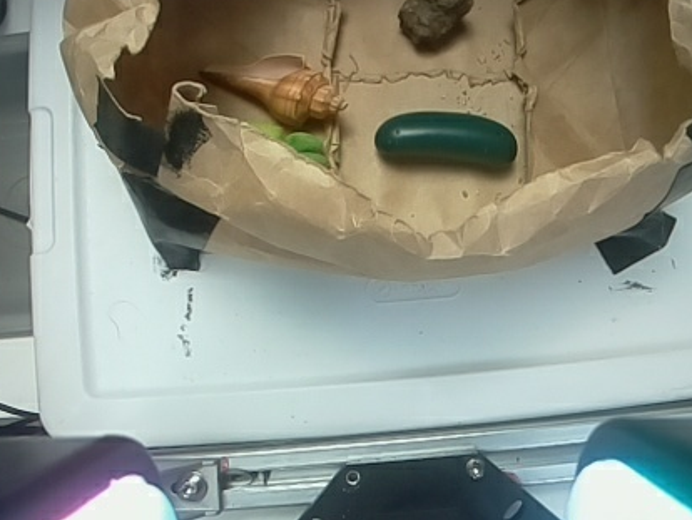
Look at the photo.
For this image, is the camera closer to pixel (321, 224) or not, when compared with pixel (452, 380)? yep
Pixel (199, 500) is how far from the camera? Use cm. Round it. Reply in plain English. It's 27 centimetres away.
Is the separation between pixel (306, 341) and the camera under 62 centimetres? yep
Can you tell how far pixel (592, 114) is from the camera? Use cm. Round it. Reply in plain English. 30 centimetres or so.
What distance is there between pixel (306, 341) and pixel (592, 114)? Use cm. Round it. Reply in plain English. They're about 20 centimetres apart.
